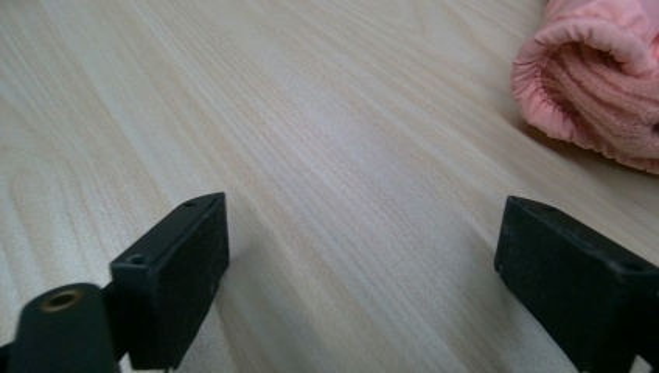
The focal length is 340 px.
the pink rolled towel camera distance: 9.7 centimetres
